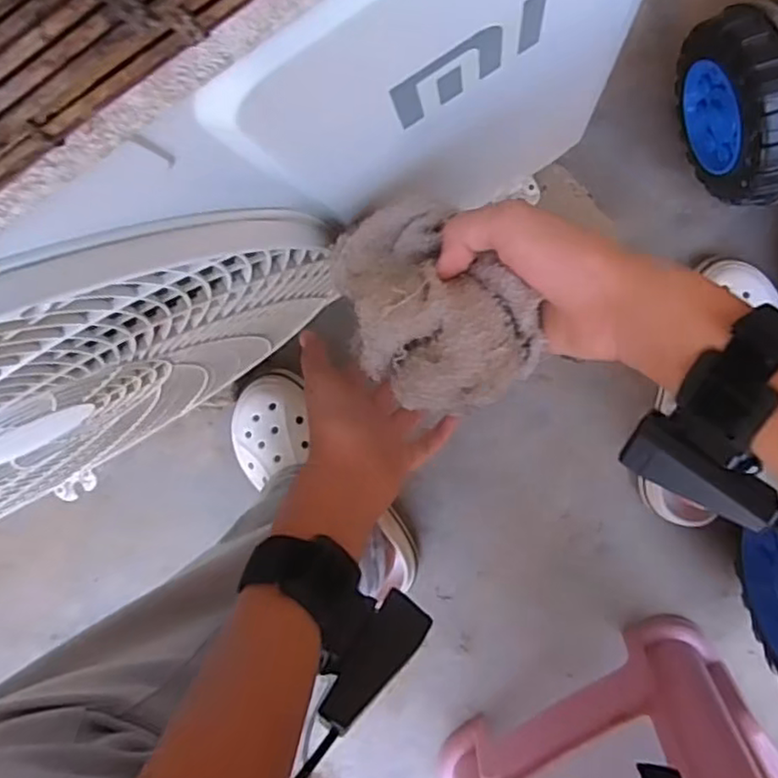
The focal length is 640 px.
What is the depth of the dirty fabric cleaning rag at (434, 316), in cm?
32.8
